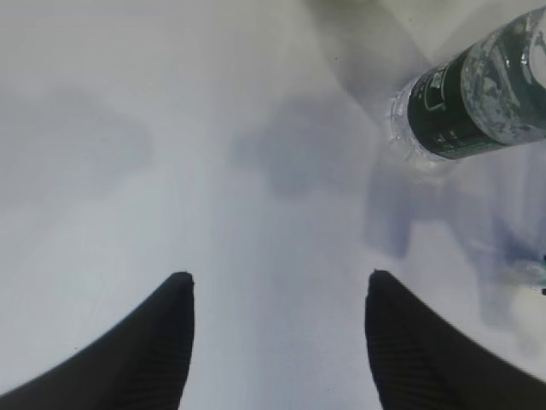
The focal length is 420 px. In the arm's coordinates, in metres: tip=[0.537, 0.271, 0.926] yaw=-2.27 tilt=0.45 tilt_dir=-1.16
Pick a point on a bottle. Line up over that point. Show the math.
Bottle: pixel (480, 102)
Going straight down, the gripper lands at: (231, 250)
Offset right in the image ≈ 0.103 m
Offset up in the image ≈ 0.075 m
Image right, in the arm's axes = (cos(yaw), sin(yaw)) = (cos(-2.27), sin(-2.27)) = (-0.644, -0.765)
Image up, in the arm's axes = (-sin(yaw), cos(yaw)) = (0.765, -0.644)
Move = offset right × image right + offset up × image up = 0.103 × (-0.644, -0.765) + 0.075 × (0.765, -0.644) = (-0.009, -0.127) m
Goal = tip + move = (0.537, 0.271) + (-0.009, -0.127) = (0.528, 0.144) m
Length of the move = √((-0.009)² + (-0.127)²) = 0.127 m
Lined up before moving (within 0.02 m)? 0.127 ≥ 0.02, so no
